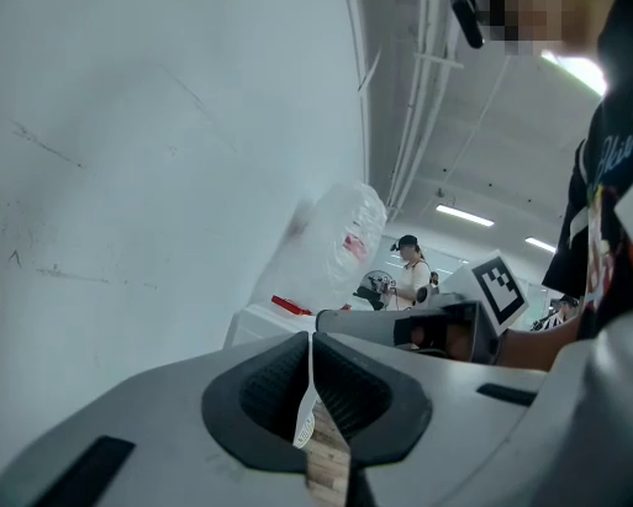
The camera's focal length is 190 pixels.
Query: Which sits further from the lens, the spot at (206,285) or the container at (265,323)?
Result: the container at (265,323)
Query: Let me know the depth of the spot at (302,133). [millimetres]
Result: 516mm
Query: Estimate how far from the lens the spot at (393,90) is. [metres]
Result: 1.32m
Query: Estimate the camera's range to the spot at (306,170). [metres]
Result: 0.62m
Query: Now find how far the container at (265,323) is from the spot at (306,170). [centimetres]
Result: 51cm
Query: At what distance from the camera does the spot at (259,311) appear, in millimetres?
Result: 482mm
